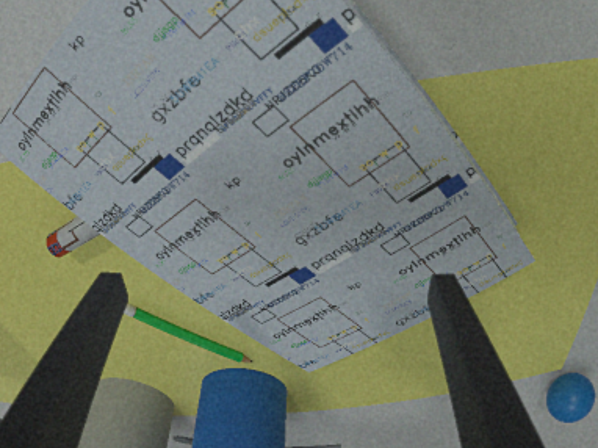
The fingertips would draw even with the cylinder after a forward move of fifty-five millimetres.
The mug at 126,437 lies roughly two hundred fifty-four millimetres from the fingertips.
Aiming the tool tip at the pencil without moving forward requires sixty-six millimetres to the left and one hundred twenty-nine millimetres down.
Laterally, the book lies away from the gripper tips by eight millimetres to the left.
